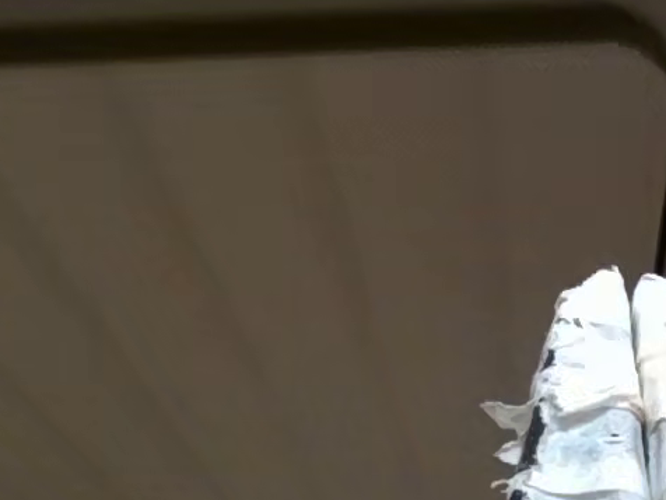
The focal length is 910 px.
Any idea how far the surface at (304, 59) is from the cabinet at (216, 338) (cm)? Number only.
11.7
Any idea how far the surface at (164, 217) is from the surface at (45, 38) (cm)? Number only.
5.4
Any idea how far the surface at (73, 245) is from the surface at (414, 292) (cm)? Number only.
9.3
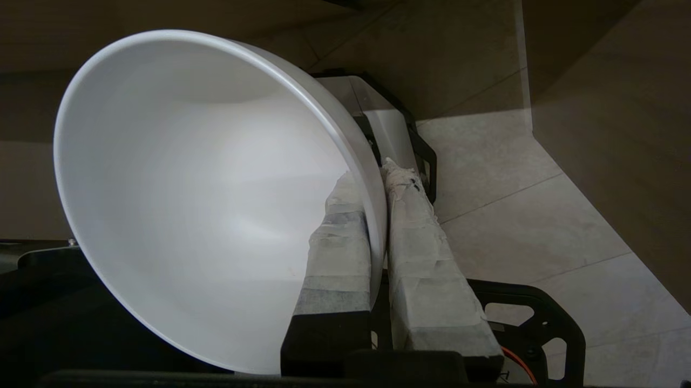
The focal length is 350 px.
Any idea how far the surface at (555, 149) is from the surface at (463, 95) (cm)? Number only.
28.9
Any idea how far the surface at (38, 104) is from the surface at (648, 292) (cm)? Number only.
181.5
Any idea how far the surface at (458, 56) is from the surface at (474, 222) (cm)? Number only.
48.9
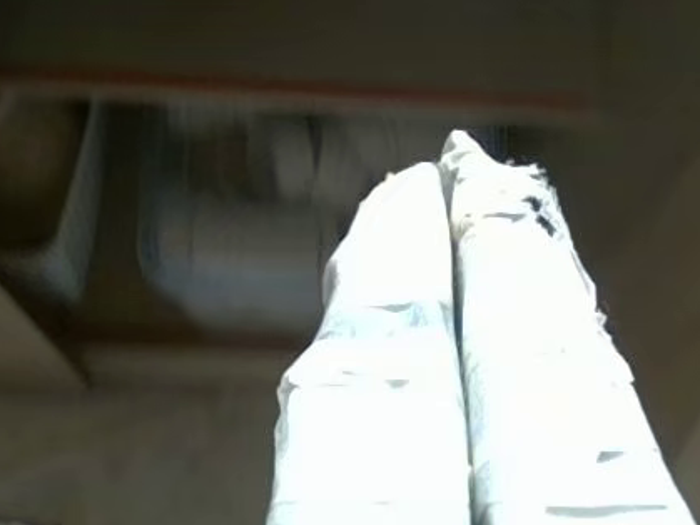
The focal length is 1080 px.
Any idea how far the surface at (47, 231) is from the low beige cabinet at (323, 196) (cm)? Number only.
25.1
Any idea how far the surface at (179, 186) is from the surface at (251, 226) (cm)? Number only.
7.4
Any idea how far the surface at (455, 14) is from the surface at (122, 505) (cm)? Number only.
73.2
